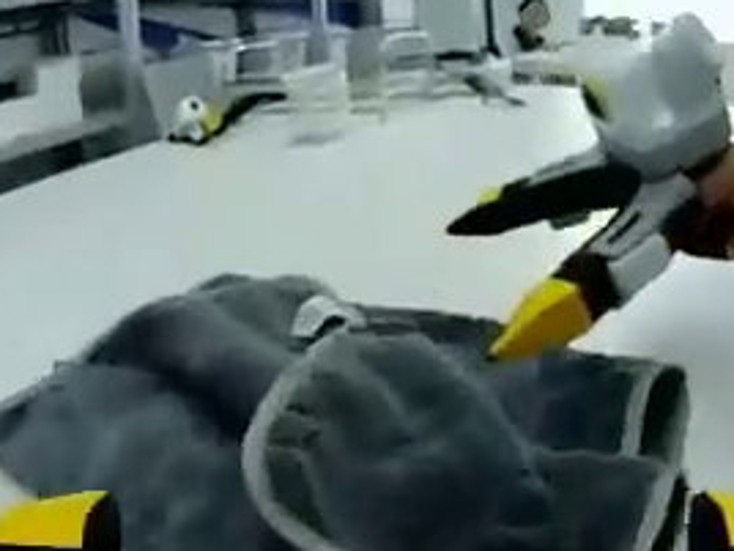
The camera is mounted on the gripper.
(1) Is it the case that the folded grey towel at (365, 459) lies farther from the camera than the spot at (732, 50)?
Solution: no
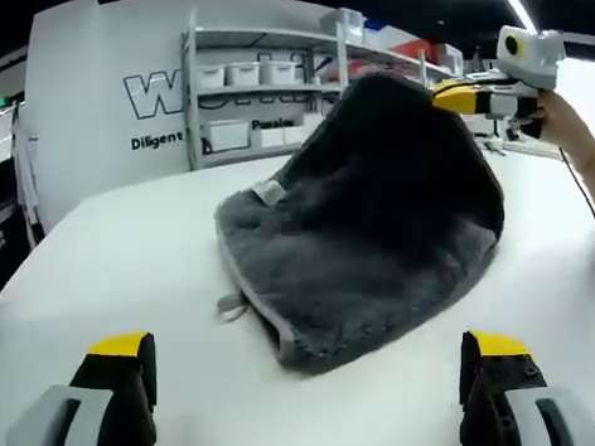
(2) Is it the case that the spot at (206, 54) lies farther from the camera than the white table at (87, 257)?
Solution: yes
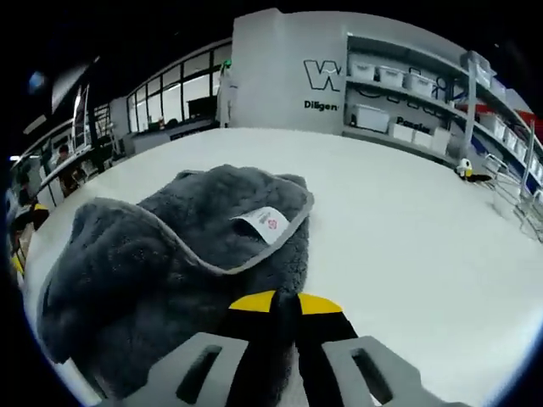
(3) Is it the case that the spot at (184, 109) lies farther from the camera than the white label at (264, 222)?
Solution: yes
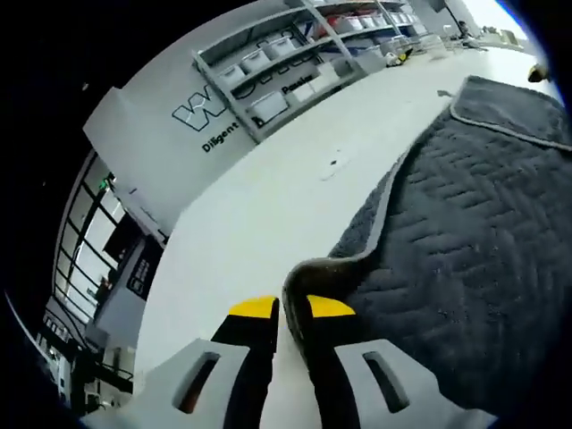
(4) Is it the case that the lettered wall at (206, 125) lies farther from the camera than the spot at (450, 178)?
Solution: yes
